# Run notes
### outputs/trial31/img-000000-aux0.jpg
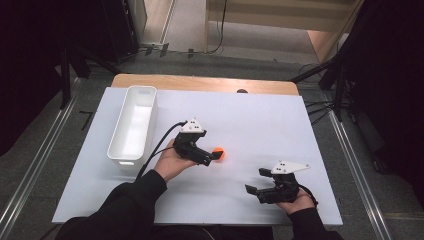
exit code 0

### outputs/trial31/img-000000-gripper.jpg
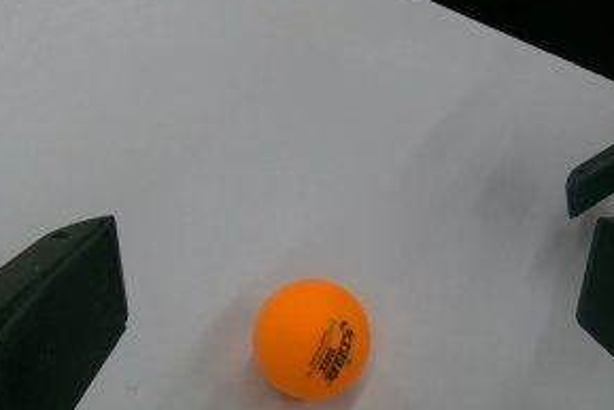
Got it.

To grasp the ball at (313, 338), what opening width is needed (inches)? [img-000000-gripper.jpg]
1.5 in

